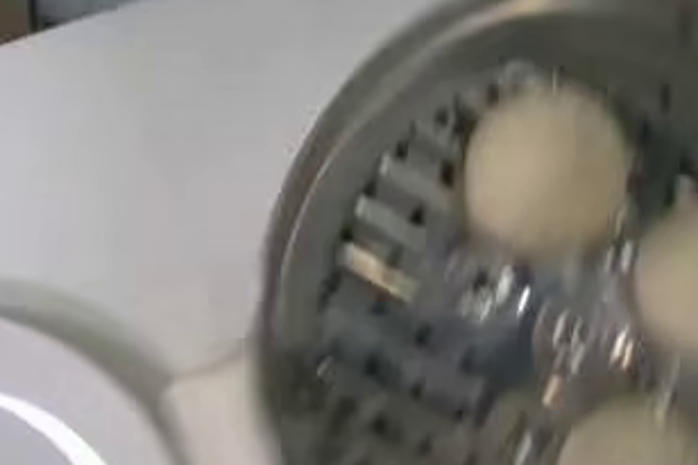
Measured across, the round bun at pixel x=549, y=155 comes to 8.0 cm.
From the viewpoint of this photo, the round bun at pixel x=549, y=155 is 34.4 cm away.
